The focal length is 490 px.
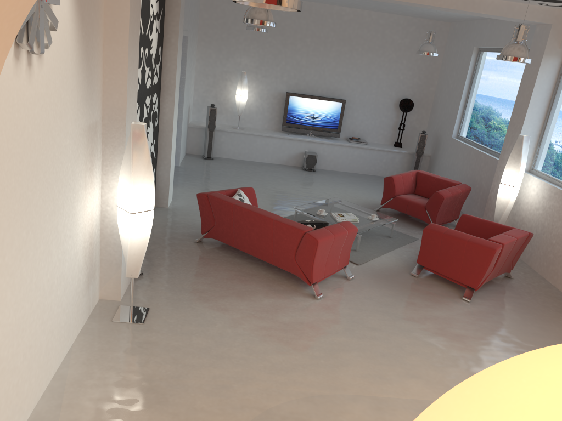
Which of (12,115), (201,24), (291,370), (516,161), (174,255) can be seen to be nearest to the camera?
(12,115)

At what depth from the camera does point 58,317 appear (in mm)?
3580

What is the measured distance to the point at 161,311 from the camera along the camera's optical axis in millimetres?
4623

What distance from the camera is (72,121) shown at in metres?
3.43

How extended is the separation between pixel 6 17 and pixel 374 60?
10631 mm

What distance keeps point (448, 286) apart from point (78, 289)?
4.23m

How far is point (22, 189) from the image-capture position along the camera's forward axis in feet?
8.98

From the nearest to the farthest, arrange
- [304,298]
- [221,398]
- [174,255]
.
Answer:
[221,398]
[304,298]
[174,255]

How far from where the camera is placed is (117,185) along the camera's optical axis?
4320mm

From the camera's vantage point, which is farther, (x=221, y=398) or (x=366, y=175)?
(x=366, y=175)

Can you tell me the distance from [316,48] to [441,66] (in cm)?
288

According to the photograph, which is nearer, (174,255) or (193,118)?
(174,255)

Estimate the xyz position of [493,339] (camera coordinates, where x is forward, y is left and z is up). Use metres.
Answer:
(4.94, -2.15, -1.31)

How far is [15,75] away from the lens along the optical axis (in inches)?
98.8

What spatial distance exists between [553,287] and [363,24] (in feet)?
22.6

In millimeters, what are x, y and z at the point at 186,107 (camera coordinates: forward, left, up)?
(9919, 1929, 2097)

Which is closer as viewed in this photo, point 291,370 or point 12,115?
point 12,115

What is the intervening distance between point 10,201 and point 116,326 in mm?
1994

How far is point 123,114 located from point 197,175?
515cm

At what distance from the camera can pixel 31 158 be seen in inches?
111

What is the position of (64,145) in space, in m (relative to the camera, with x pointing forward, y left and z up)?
(3.32, 1.48, 0.44)

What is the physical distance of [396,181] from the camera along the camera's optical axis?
828cm

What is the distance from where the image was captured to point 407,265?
21.2 feet
